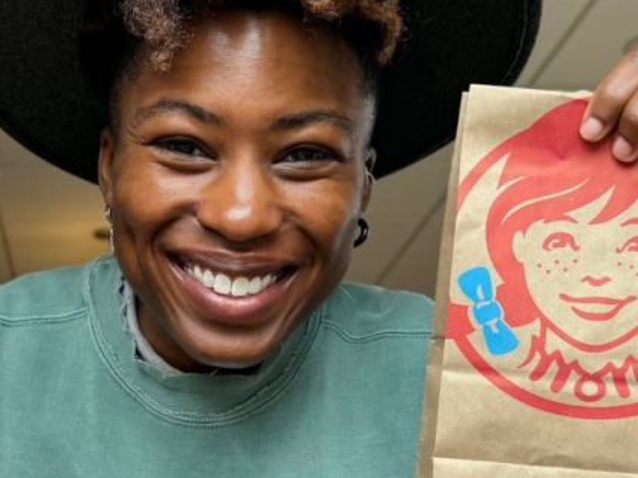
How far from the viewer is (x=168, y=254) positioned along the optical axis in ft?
3.54

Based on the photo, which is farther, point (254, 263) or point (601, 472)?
point (254, 263)

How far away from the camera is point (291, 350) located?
122 centimetres

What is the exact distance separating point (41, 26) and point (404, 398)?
0.57 m

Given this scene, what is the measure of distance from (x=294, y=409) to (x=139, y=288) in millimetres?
222

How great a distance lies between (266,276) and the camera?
1.06 metres

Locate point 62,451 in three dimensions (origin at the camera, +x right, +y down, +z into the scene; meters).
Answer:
(-0.27, 0.23, 1.15)

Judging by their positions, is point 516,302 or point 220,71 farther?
point 220,71

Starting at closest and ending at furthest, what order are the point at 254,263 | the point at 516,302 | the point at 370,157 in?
the point at 516,302 → the point at 254,263 → the point at 370,157

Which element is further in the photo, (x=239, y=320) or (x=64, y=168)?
(x=64, y=168)

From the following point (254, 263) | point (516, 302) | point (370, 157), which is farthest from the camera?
point (370, 157)

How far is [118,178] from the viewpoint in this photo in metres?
1.11

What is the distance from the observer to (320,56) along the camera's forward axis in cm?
109

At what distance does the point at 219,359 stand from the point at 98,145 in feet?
1.43

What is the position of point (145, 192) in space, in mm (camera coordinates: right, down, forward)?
(-170, -46, 1068)

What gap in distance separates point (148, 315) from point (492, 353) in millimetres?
470

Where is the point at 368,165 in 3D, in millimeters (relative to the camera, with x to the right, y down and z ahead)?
(56, -83, 1246)

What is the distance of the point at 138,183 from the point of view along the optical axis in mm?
1073

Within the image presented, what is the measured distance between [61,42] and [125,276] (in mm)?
293

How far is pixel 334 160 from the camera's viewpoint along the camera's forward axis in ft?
3.57

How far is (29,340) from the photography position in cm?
122

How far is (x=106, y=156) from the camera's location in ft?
4.05

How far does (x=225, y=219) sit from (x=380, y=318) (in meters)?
0.33
